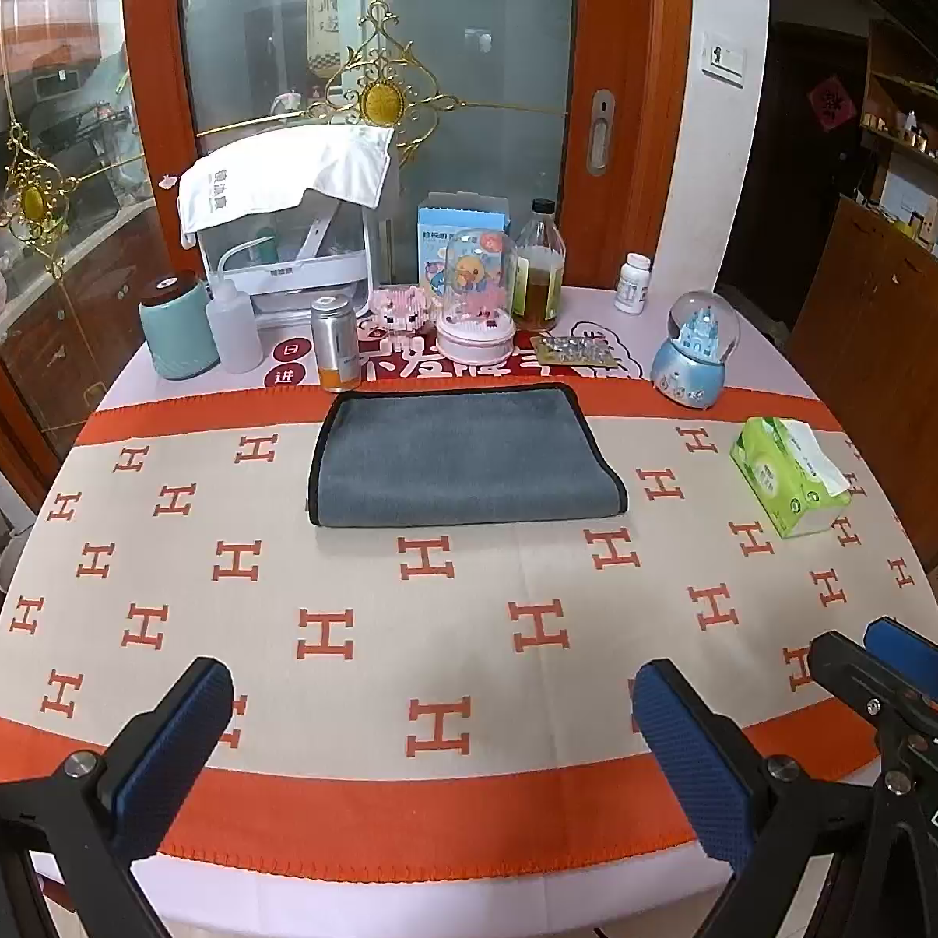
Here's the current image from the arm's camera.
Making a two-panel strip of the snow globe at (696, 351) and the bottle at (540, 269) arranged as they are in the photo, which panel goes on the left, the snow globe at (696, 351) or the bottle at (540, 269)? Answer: the bottle
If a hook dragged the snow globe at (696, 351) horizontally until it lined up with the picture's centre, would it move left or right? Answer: left
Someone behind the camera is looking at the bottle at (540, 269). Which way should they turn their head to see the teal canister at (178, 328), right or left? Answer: left
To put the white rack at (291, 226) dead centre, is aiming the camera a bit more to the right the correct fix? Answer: no
